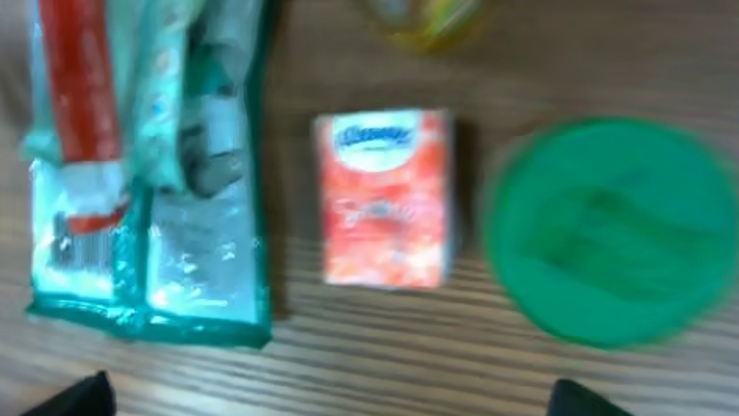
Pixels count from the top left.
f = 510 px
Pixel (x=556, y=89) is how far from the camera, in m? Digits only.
0.219
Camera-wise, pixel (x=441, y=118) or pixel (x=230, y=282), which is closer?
pixel (x=441, y=118)
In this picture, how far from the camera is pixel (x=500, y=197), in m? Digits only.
0.150
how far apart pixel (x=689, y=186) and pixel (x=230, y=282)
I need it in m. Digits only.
0.185
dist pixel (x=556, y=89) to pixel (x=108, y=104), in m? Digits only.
0.189
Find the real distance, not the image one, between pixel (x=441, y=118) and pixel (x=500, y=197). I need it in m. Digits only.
0.066
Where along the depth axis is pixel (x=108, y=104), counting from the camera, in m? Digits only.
0.207
